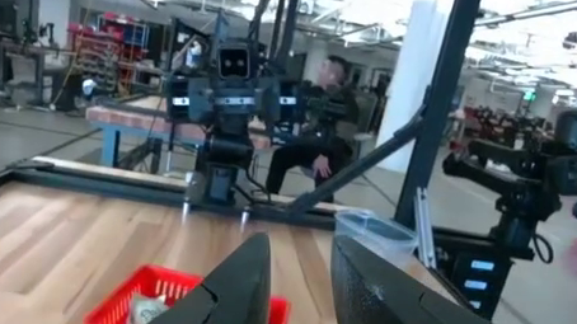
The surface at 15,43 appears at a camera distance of 4.306 meters.
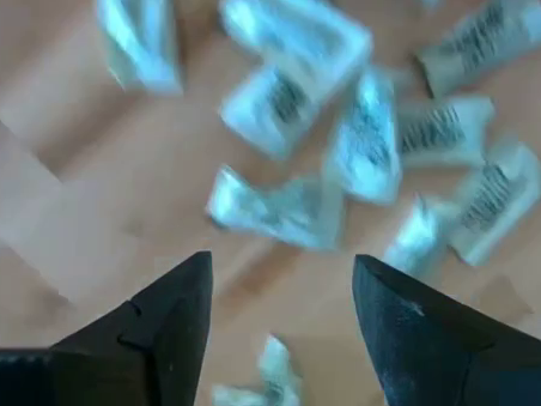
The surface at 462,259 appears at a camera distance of 0.201 meters.
